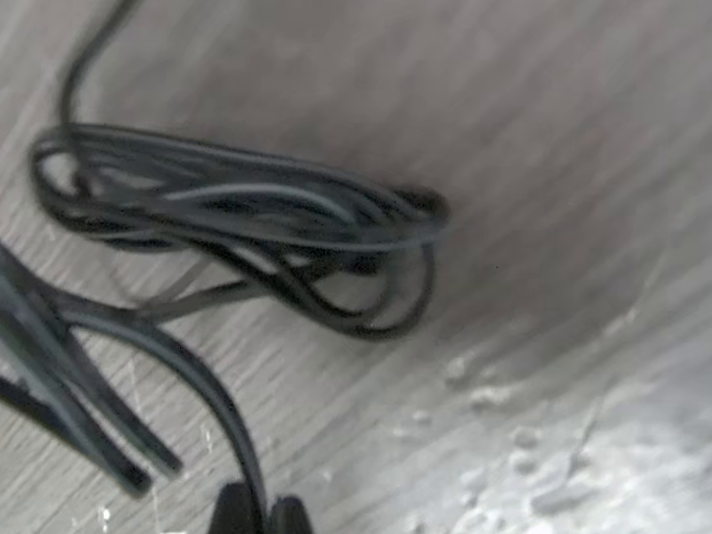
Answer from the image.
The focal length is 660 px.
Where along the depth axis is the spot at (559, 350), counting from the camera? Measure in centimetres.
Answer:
10.3 centimetres or so.
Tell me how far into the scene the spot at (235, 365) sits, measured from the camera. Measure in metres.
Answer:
Approximately 0.125 metres.
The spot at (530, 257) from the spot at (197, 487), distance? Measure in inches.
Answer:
Roughly 3.2 inches.
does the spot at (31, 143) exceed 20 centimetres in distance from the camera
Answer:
No.
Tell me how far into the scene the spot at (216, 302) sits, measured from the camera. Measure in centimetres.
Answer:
Roughly 11.9 centimetres from the viewpoint.
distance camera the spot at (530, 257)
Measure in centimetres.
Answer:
Around 9.9 centimetres.
